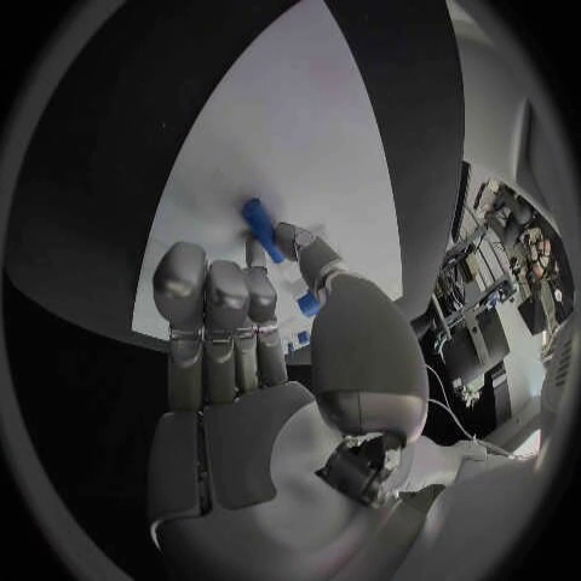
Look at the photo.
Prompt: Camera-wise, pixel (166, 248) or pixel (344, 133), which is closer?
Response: pixel (344, 133)

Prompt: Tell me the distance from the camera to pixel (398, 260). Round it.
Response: roughly 20 cm

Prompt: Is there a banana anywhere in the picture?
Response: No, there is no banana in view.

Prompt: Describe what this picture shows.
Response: A fisheye view shows a grey robotic hand over a white surface with dark surroundings, holding a small blue object, with cluttered equipment off to the right.

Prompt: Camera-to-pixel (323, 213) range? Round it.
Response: roughly 13 cm

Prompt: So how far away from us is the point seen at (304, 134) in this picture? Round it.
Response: roughly 8 cm

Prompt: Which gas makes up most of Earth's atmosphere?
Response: Nitrogen

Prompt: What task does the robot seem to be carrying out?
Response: It seems to be picking up or handling a small blue object with its fingertips.

